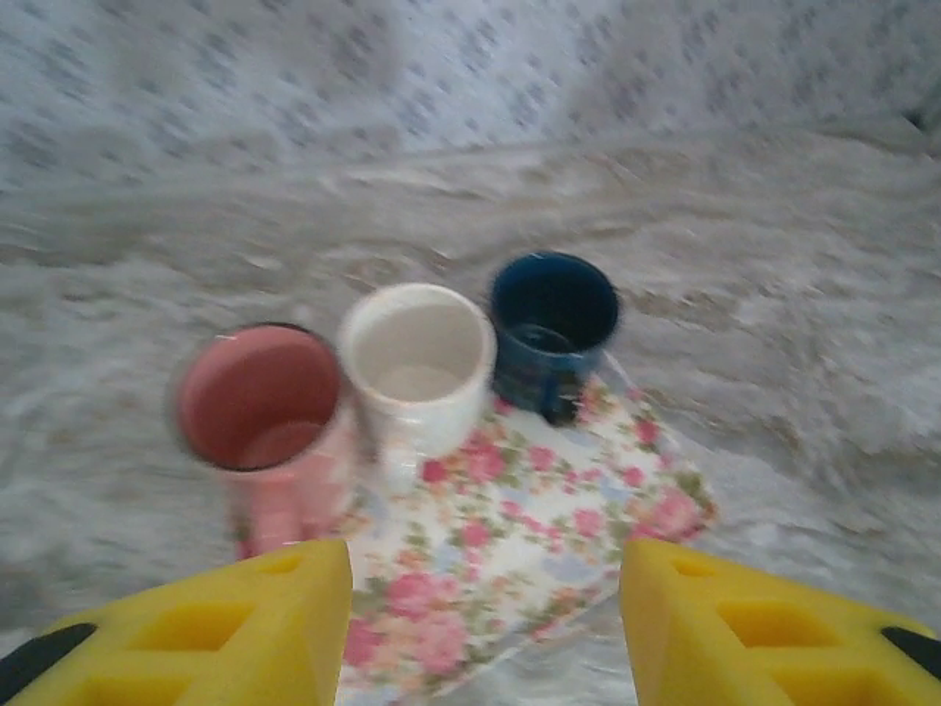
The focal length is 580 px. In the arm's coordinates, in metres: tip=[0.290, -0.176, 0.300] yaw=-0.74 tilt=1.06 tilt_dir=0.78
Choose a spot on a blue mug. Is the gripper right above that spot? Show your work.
Blue mug: pixel (553, 302)
Where the gripper would land: (436, 703)
Error right in the image ~ 0.073 m
Error up in the image ~ 0.252 m
Image right, in the arm's axes = (cos(yaw), sin(yaw)) = (cos(-0.74), sin(-0.74)) = (0.738, -0.674)
Image up, in the arm's axes = (-sin(yaw), cos(yaw)) = (0.674, 0.738)
Move = error right * image right + error up * image up = 0.073 * (0.738, -0.674) + 0.252 * (0.674, 0.738) = (0.224, 0.137) m
Target = tip + move = (0.290, -0.176) + (0.224, 0.137) = (0.514, -0.039) m
Distance to move = sqrt(0.224**2 + 0.137**2) = 0.263 m
Lined up (within 0.02 m)? 0.263 >= 0.02, so no
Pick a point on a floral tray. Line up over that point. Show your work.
Floral tray: pixel (502, 547)
Where the gripper would land: (436, 703)
Error right in the image ~ 0.039 m
Error up in the image ~ 0.088 m
Image right, in the arm's axes = (cos(yaw), sin(yaw)) = (cos(-0.74), sin(-0.74)) = (0.738, -0.674)
Image up, in the arm's axes = (-sin(yaw), cos(yaw)) = (0.674, 0.738)
Move = error right * image right + error up * image up = 0.039 * (0.738, -0.674) + 0.088 * (0.674, 0.738) = (0.088, 0.039) m
Target = tip + move = (0.290, -0.176) + (0.088, 0.039) = (0.378, -0.137) m
Distance to move = sqrt(0.088**2 + 0.039**2) = 0.096 m
Lined up already (within 0.02 m)? 0.096 >= 0.02, so no
